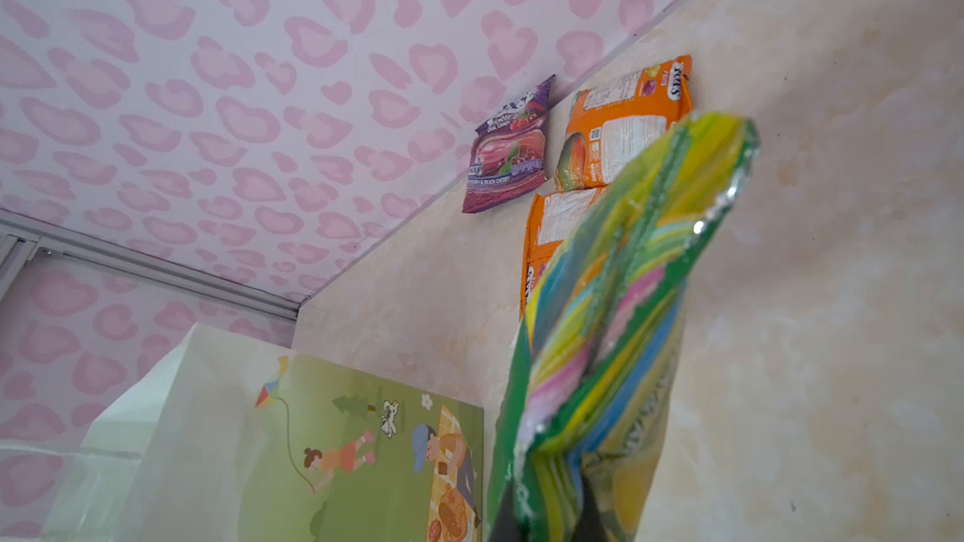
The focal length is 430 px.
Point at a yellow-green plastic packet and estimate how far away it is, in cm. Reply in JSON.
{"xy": [647, 243], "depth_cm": 8.1}
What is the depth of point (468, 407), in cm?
43.1
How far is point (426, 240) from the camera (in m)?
0.639
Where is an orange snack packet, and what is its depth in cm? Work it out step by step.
Pixel: (622, 112)
Opposite edges: (562, 148), (691, 102)
Size in the image = √((691 - 562)² + (148 - 102)²) = 137 px
Physical size ≈ 13.1 cm
Depth = focal length × physical size / size in the image = 430 × 13.1 / 137 = 41.1 cm
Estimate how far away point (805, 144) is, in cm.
32.6
